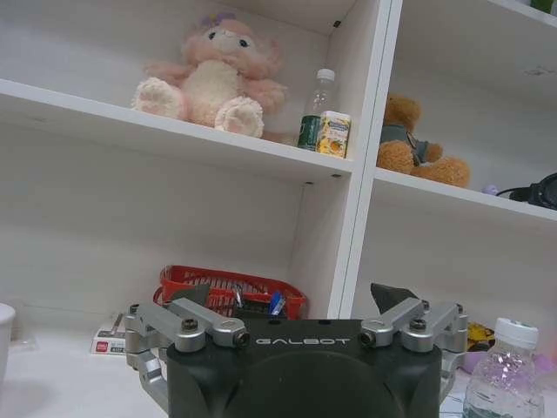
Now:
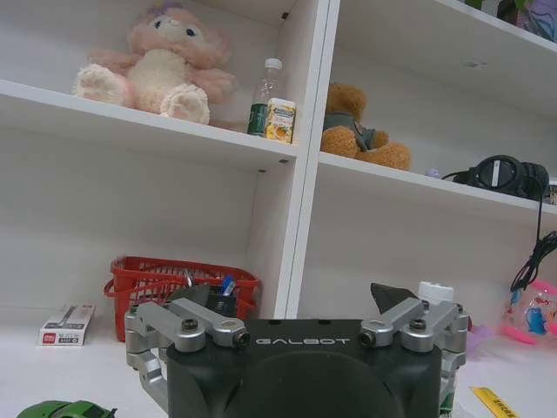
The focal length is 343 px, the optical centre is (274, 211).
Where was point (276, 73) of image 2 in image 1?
[328, 84]
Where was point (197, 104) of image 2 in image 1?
[252, 118]
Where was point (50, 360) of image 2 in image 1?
[104, 370]
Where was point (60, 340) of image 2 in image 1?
[112, 350]
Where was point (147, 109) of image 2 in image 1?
[200, 121]
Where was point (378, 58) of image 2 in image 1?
[431, 67]
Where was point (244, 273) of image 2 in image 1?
[289, 286]
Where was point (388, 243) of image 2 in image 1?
[436, 260]
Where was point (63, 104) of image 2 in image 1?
[124, 118]
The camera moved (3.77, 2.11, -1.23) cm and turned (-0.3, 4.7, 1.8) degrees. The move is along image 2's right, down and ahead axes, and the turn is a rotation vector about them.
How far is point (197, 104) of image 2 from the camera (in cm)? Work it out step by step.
Same point in image 1: (252, 118)
Lens distortion: small
Without the rotation = (252, 118) rotated by (0.3, -4.7, -1.8) degrees = (221, 116)
Parallax in x = 221 - 197 = 24 px
Pixels from centre = 221 - 274 = -53 px
Depth = (focal length × move right - pixels from centre × move ahead) / parallax = (343 × 3.77 - (-53) × (-1.23)) / 24 = (1293.11 - 65.19) / 24 = 1227.92 / 24 = 51.2 cm
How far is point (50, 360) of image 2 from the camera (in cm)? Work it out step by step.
Same point in image 1: (104, 370)
Lens distortion: small
Without the rotation = (104, 370) rotated by (0.3, -4.7, -1.8) degrees = (73, 381)
Parallax in x = 73 - 50 = 23 px
Pixels from centre = 73 - 274 = -201 px
Depth = (focal length × move right - pixels from centre × move ahead) / parallax = (343 × 3.77 - (-201) × (-1.23)) / 23 = (1293.11 - 247.23) / 23 = 1045.88 / 23 = 45.5 cm
